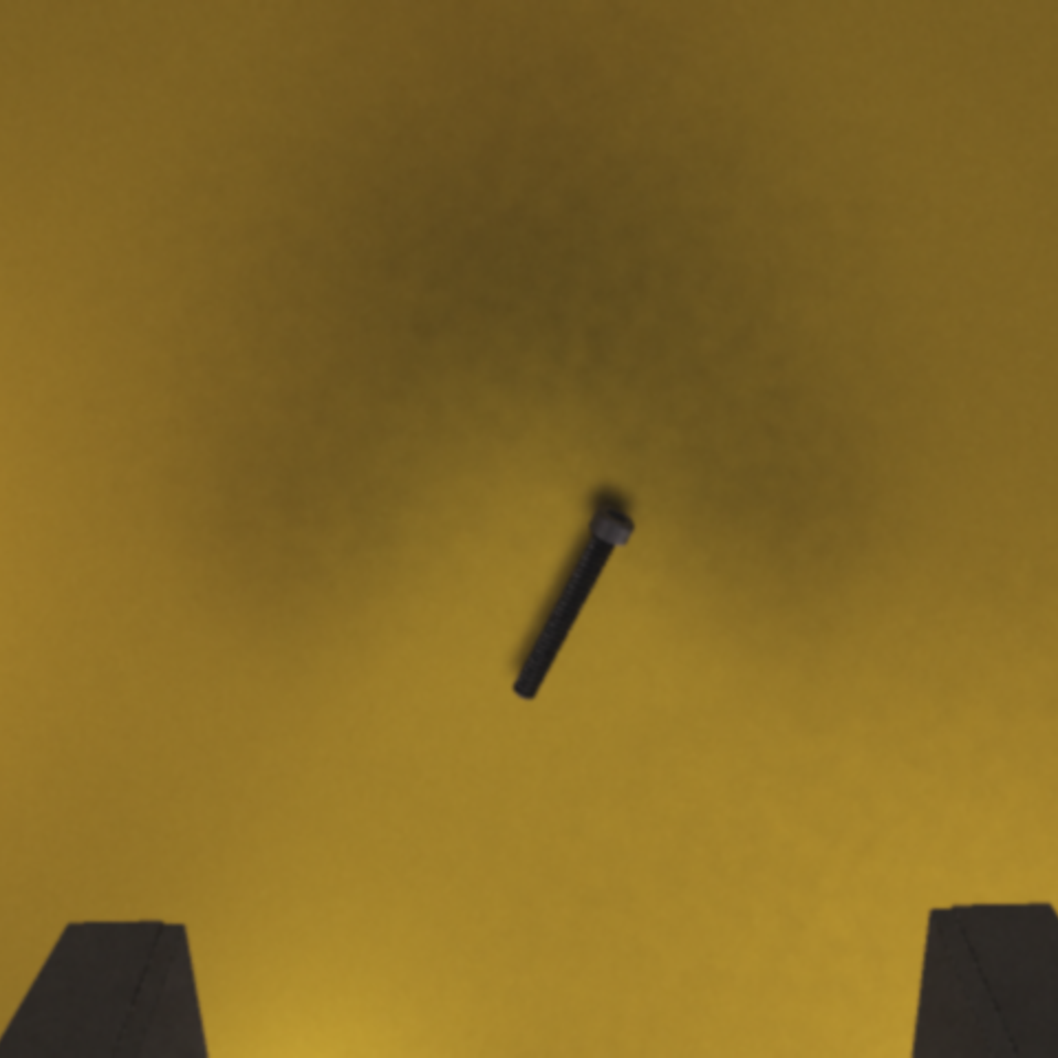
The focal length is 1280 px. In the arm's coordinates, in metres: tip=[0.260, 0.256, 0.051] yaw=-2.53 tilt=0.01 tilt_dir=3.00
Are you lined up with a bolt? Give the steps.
Bolt: pixel (574, 596)
Going straight down, the gripper lands at: (547, 710)
Offset right in the picture ≈ 0.003 m
Offset up in the picture ≈ 0.017 m
Picture right, in the arm's axes = (cos(yaw), sin(yaw)) = (cos(-2.53), sin(-2.53)) = (-0.819, -0.574)
Picture up, in the arm's axes = (-sin(yaw), cos(yaw)) = (0.574, -0.819)
Move = offset right × picture right + offset up × picture up = 0.003 × (-0.819, -0.574) + 0.017 × (0.574, -0.819) = (0.007, -0.016) m
New position = tip + move = (0.260, 0.256) + (0.007, -0.016) = (0.267, 0.240) m
Length of the move = √(0.007² + (-0.016)²) = 0.017 m
Lined up (within 0.02 m)? 0.017 < 0.02, so yes
